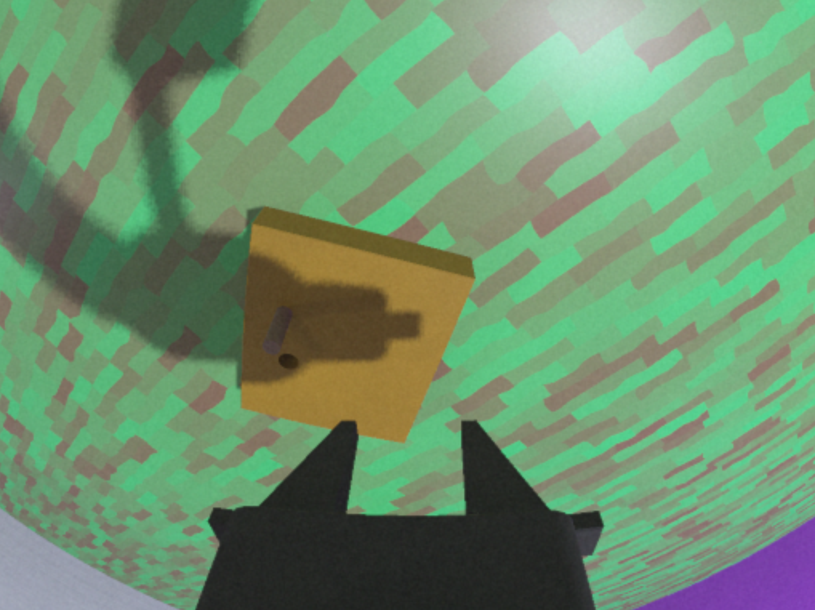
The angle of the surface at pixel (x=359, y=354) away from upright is 90 deg.
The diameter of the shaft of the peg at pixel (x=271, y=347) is 0.3 inches.
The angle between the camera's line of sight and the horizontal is 54 deg.
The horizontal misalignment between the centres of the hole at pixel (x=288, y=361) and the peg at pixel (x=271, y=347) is 1.1 inches.
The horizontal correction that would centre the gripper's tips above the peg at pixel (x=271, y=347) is 2.1 inches.
